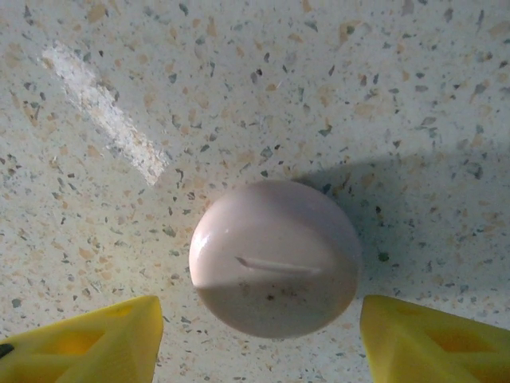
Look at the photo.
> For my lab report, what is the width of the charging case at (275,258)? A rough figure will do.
approximately 5 centimeters
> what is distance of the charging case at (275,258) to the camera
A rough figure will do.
approximately 8 centimeters
